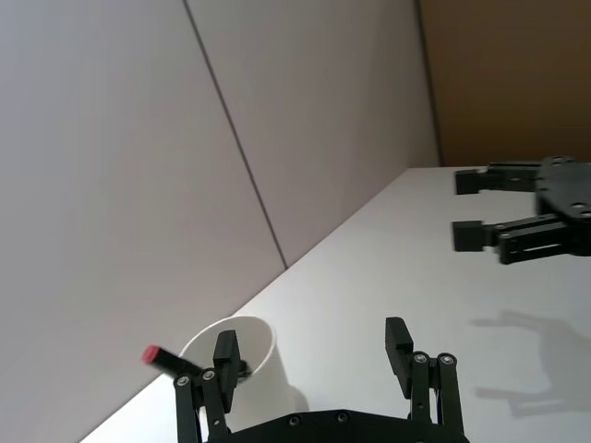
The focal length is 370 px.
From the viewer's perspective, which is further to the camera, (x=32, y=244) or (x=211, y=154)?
(x=211, y=154)

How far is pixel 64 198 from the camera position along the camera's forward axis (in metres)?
0.383

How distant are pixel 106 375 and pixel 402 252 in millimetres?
434

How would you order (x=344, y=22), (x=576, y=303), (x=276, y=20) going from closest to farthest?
(x=576, y=303) < (x=276, y=20) < (x=344, y=22)

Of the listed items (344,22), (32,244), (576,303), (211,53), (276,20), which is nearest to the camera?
(32,244)

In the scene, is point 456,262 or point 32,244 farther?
point 456,262

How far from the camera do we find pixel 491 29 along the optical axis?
2.413 ft

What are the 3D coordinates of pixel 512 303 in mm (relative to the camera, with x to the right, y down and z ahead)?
(250, 102, 419)

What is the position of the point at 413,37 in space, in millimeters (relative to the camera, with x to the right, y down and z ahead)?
(264, -408, 823)

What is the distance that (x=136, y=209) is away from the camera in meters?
0.437

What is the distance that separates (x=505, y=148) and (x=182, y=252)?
29.40 inches

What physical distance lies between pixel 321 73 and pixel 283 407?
52.8 cm

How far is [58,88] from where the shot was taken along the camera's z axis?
373mm

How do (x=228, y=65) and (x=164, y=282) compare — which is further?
(x=228, y=65)

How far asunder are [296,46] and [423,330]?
1.532 feet

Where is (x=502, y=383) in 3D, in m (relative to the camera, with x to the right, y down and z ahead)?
(0.190, 0.156, 0.333)

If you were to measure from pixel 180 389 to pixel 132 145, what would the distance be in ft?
1.146

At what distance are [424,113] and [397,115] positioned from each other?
0.124 meters

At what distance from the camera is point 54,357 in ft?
1.266

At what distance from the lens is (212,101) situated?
0.498 metres

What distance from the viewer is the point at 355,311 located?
1.553 ft

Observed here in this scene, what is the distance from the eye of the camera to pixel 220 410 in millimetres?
147

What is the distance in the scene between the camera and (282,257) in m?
0.612
